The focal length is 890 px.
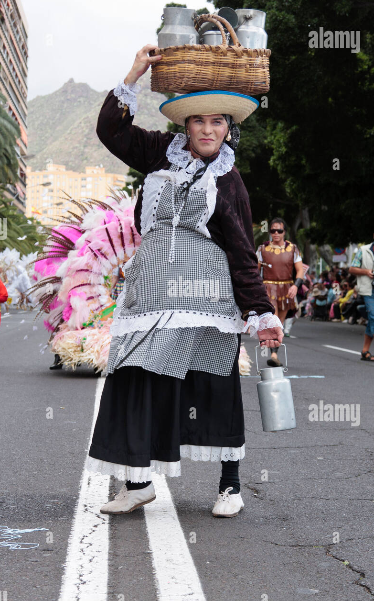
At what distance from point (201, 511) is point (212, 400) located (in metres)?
0.61

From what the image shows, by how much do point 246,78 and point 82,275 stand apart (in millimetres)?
6099

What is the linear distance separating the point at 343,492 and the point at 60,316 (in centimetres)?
641

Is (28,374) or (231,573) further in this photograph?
(28,374)

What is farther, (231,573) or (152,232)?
(152,232)

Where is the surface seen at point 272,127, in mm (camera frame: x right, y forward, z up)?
(2605, 27221, 5289)

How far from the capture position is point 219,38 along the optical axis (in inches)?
166

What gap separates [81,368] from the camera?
1205 cm

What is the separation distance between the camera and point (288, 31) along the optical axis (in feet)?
61.7

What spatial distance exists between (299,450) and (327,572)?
2.70 metres

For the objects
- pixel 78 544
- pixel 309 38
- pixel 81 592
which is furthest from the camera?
pixel 309 38

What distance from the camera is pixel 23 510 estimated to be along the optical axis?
14.5ft

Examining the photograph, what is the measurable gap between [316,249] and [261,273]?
37818 millimetres

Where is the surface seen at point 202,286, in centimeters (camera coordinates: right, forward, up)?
(7, 428, 7)

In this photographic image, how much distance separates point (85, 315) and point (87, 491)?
18.3ft

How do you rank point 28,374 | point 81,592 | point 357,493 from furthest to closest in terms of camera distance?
point 28,374 → point 357,493 → point 81,592

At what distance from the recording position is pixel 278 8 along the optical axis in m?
18.5

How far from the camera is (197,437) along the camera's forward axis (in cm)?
430

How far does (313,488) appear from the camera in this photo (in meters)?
4.98

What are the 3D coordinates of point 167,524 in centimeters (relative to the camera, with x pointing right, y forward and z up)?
(-9, 420, -106)

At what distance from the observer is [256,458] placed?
589cm

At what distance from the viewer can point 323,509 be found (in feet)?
14.8

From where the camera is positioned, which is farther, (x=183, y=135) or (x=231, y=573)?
(x=183, y=135)
